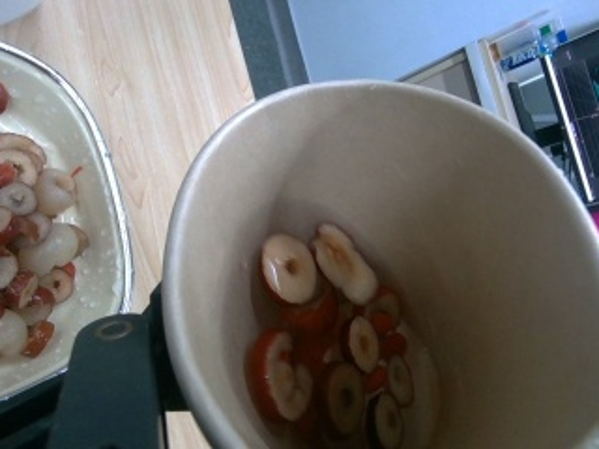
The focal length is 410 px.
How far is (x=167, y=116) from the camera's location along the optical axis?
0.393 meters

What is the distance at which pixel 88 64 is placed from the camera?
345mm

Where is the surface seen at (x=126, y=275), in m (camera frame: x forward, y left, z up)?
(0.189, 0.078, -0.023)

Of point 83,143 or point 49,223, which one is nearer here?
point 49,223

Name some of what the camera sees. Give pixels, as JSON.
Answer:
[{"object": "paper cup", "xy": [450, 204]}]

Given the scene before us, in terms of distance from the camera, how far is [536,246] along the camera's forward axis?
0.262 ft

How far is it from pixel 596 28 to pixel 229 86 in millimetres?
1476

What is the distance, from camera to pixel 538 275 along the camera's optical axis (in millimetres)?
79

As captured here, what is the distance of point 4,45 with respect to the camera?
173 mm

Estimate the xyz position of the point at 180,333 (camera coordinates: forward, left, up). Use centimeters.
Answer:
(6.2, 1.8, -1.6)

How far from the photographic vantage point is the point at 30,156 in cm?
18.0

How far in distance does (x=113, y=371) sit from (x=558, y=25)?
5.015 ft

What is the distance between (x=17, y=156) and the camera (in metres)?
0.171

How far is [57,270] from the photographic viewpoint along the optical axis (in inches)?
7.24

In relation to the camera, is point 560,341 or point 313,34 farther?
point 313,34

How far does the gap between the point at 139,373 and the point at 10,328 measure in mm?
130

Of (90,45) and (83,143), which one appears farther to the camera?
(90,45)

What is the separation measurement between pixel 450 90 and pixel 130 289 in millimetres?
1374
